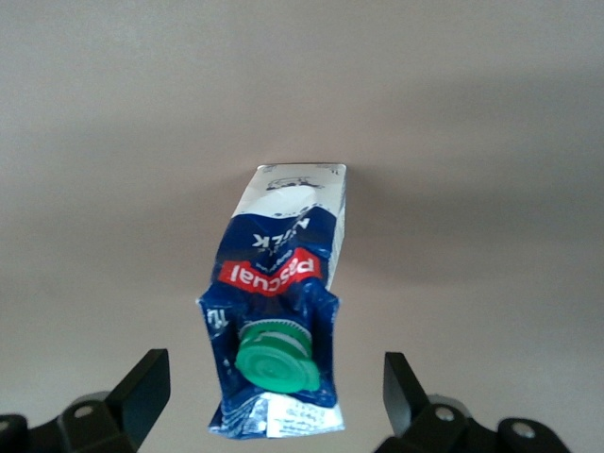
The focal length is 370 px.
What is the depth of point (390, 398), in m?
0.138
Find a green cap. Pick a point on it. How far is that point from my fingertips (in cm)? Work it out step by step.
Where the fingertips would meet: at (280, 360), depth ≈ 16.4 cm
Green cap: at (274, 360), depth ≈ 14.1 cm
Forward = object depth - fingertip depth = 14.1 - 16.4 = -2.3 cm
Right of the fingertips ≈ -0.1 cm
Down from the fingertips ≈ -0.8 cm
Straight-line distance = sqrt(forward^2 + right^2 + down^2) = sqrt((-2.3)^2 + (-0.1)^2 + (-0.8)^2) = 2.4 cm
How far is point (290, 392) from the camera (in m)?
0.150
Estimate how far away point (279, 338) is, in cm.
14.2
